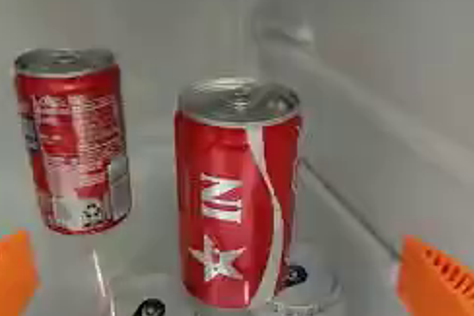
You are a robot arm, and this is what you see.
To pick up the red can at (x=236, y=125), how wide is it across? 5.1 centimeters
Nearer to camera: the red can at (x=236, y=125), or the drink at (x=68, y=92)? the red can
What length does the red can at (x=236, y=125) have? 11.0 centimeters
